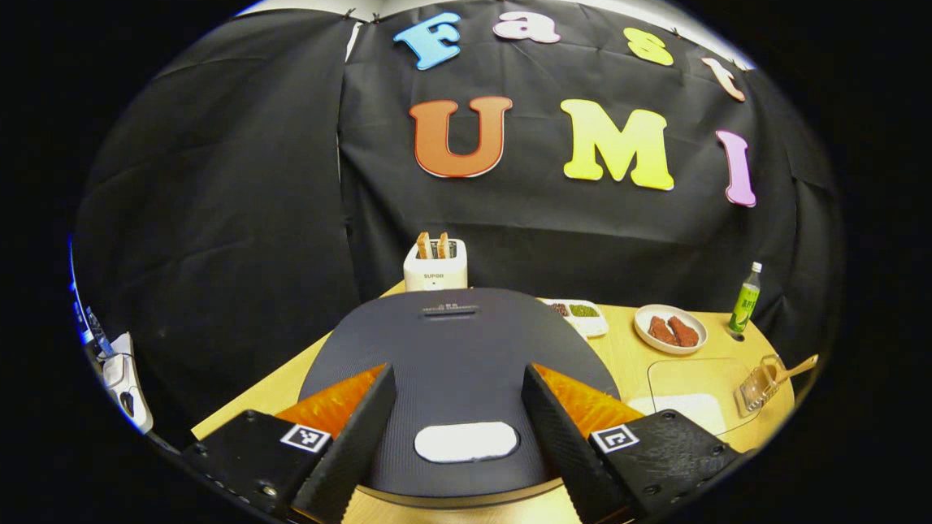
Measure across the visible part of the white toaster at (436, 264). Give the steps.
Physical size ~ 11.7 cm
Edge pixels: (404, 266), (467, 263)
Size in the image = sqrt((467 - 404)**2 + (266 - 263)**2) = 63 px
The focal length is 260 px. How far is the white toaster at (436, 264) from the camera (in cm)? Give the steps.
Distance from the camera = focal length * physical size / size in the image = 260 * 11.7 / 63 = 48.3 cm
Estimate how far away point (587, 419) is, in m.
0.08
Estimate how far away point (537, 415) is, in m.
0.11
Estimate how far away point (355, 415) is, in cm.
8.8
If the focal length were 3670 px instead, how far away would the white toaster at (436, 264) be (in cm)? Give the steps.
Distance from the camera = focal length * physical size / size in the image = 3670 * 11.7 / 63 = 681.6 cm
